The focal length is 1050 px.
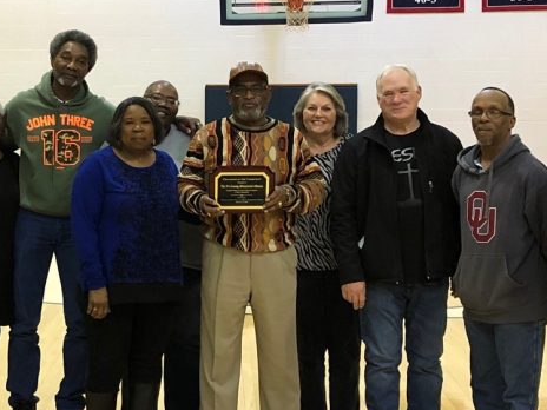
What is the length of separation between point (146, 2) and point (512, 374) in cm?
1136

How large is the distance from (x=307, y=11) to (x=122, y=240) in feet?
30.5

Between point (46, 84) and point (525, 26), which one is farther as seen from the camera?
point (525, 26)

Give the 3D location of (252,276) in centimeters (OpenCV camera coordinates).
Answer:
(-8, 27, 405)

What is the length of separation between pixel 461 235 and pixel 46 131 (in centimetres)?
179

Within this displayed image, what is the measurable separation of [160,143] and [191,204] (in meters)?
0.49

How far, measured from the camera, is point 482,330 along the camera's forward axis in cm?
413

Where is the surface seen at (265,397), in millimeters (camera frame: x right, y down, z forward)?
(-30, 762, 4140)

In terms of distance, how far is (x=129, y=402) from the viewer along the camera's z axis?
4.18m

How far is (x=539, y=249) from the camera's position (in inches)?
159

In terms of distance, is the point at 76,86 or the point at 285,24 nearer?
the point at 76,86

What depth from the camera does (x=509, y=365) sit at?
4.02 meters

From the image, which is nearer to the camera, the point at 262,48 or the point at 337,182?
the point at 337,182

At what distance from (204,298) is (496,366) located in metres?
1.17

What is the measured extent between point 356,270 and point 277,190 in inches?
20.2

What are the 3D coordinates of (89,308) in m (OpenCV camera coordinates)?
(-0.70, 0.39, 3.95)

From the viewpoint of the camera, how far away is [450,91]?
578 inches

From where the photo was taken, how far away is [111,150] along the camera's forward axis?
13.3ft

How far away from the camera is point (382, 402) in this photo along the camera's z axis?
4.33 m

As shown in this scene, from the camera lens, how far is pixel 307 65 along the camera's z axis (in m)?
14.6

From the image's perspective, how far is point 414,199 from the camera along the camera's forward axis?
14.0 feet
